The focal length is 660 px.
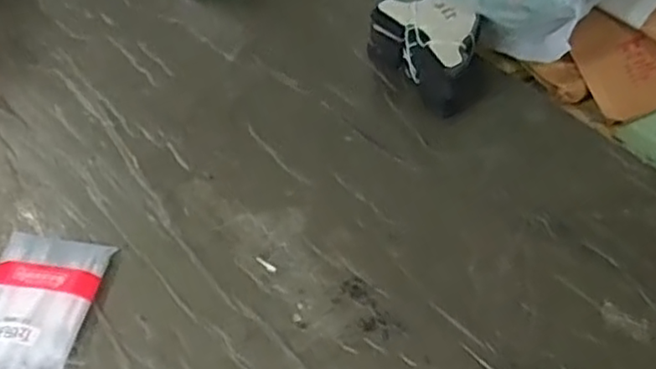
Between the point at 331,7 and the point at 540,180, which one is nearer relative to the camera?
the point at 540,180

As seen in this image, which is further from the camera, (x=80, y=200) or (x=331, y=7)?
(x=331, y=7)

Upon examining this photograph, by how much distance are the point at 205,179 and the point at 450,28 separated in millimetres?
314

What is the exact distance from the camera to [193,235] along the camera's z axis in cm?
70.6

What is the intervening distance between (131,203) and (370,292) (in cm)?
28.0

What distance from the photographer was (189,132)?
77.9cm

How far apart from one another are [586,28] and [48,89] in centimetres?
65.2

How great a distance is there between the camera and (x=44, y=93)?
32.38 inches

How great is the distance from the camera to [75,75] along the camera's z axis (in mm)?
838

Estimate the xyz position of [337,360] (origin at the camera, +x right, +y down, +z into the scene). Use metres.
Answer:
(0.009, 0.166, 0.623)

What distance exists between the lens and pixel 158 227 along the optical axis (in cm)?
71.3

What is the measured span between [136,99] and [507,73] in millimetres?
449

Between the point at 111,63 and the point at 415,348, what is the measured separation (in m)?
0.518

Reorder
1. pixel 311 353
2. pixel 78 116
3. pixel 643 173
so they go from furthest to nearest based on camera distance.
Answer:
pixel 78 116 > pixel 643 173 > pixel 311 353

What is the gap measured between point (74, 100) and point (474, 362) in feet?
1.820

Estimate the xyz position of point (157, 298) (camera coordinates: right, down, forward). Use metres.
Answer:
(-0.171, 0.114, 0.669)

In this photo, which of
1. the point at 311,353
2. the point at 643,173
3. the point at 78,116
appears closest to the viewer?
the point at 311,353

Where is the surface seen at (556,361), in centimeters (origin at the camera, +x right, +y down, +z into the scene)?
(21.2, 16.3, 60.3)

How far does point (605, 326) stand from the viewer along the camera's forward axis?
620mm

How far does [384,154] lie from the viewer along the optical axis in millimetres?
747

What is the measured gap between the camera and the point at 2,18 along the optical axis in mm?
889

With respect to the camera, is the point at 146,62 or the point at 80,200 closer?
the point at 80,200

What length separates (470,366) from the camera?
0.607m
